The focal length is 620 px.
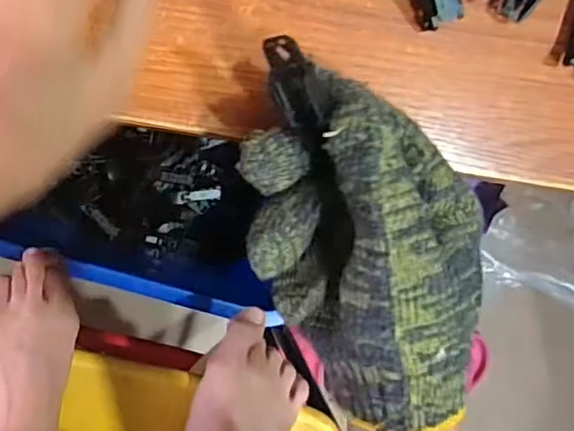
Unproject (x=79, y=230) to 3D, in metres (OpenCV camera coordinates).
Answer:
(-0.234, 0.017, 0.673)

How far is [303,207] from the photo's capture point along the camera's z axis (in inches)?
9.86

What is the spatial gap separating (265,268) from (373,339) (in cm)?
4.7

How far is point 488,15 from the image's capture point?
0.975 feet

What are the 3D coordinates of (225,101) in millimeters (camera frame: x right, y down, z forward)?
(-28, -50, 268)

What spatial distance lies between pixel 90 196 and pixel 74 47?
20.74 inches

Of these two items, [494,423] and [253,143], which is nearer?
[253,143]

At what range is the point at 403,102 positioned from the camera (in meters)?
0.291

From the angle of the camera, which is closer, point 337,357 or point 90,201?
point 337,357

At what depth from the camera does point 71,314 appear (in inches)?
17.74

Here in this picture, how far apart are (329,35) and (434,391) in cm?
15.2

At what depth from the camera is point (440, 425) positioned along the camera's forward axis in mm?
256

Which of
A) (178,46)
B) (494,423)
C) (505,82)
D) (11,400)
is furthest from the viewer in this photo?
(494,423)

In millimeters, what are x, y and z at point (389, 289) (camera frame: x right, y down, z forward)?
(35, 26, 234)

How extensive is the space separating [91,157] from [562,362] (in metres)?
0.834

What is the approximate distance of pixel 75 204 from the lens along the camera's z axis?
0.667m

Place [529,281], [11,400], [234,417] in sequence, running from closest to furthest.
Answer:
[11,400]
[234,417]
[529,281]

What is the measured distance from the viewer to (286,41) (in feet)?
0.722

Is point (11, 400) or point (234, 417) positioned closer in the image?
point (11, 400)

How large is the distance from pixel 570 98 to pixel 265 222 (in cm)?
17.1

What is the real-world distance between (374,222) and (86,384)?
0.315 metres

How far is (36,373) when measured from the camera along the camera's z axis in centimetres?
41.5

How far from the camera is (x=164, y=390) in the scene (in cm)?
48.6
